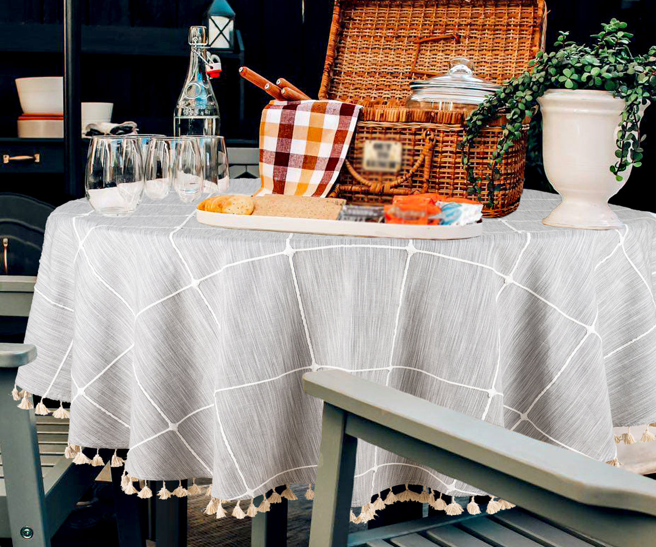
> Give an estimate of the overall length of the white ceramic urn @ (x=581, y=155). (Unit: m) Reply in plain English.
0.20m end to end.
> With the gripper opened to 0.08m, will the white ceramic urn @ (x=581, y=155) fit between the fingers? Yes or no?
no
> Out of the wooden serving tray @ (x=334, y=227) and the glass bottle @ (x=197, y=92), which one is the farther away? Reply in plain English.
I'd go with the glass bottle.
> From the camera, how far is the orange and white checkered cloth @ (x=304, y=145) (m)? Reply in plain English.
Close to 1.82m.
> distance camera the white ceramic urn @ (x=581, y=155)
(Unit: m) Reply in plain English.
I'd say 1.68m.
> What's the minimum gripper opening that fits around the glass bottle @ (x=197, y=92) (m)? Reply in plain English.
0.07m
